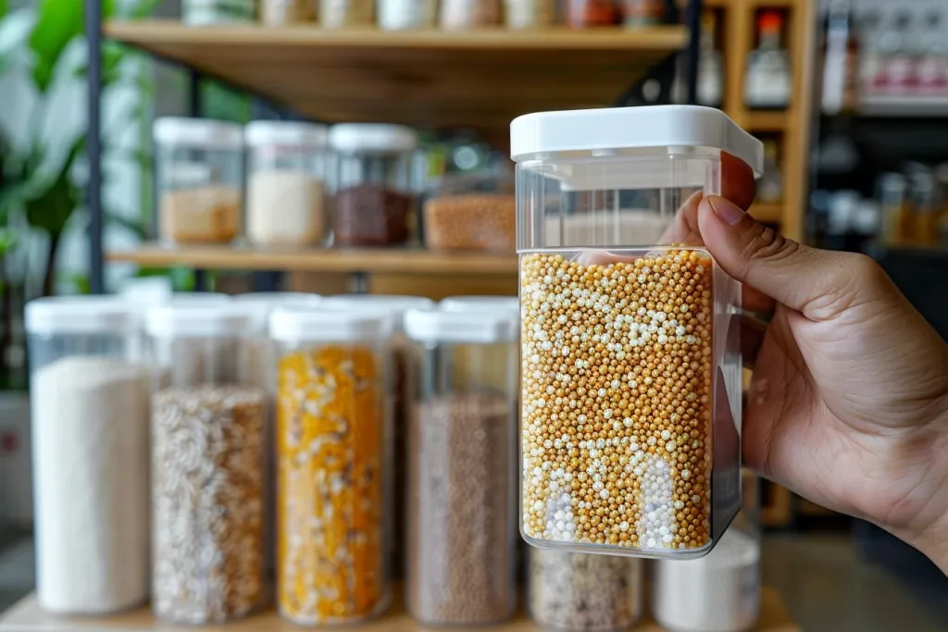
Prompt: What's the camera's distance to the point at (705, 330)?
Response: Measured from the camera, the point at (705, 330) is 507 millimetres away.

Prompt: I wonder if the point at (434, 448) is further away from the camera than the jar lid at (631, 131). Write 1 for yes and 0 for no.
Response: 1

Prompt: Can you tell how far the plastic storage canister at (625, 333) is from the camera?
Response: The plastic storage canister at (625, 333) is at a depth of 505 millimetres.

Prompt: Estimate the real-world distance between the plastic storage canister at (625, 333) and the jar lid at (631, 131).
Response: The distance of the plastic storage canister at (625, 333) from the jar lid at (631, 131) is about 75 millimetres.

